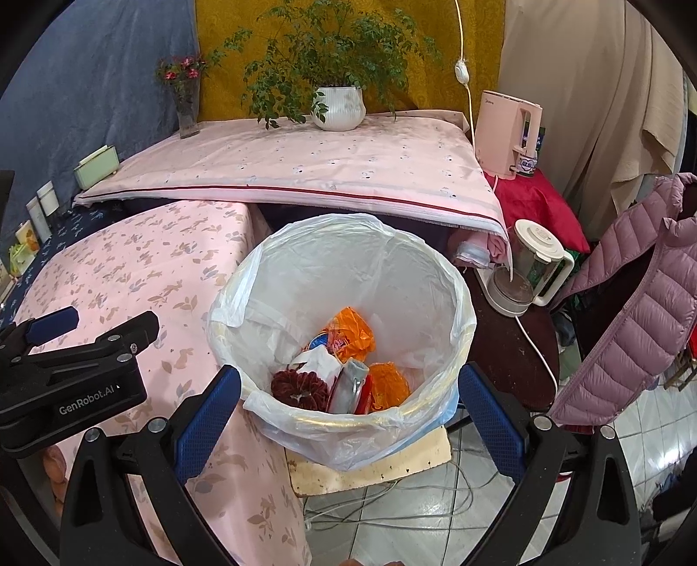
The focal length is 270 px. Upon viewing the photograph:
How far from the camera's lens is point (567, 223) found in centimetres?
54.5

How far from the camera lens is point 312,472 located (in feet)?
1.133

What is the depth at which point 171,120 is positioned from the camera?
913 mm

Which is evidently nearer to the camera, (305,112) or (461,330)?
(461,330)

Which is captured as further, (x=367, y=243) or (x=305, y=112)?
(x=305, y=112)

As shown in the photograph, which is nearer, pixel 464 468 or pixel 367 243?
pixel 367 243

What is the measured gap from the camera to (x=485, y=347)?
21.06 inches

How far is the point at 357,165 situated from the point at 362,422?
1.417 ft

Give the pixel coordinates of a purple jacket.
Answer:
[644, 314]

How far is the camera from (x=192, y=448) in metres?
0.059

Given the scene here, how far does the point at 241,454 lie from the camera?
170mm

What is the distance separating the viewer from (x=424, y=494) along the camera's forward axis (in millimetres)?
674

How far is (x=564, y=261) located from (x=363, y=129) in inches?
26.07

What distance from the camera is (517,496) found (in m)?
0.039

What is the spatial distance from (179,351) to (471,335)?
0.271 meters

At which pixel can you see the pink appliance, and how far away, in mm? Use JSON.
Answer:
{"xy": [507, 131], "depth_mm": 522}

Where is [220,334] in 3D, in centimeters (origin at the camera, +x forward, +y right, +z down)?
(21.5, -11.3, 3.6)

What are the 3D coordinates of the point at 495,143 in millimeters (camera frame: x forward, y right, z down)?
(561, 385, -397)

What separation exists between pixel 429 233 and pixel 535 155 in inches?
22.10
